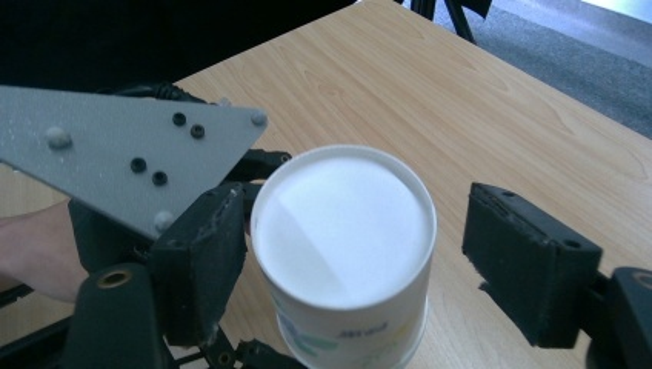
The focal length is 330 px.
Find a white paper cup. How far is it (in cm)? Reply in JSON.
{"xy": [345, 219], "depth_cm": 11.2}
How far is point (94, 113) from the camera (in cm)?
9.5
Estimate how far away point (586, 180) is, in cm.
30.3
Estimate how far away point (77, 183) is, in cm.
8.8
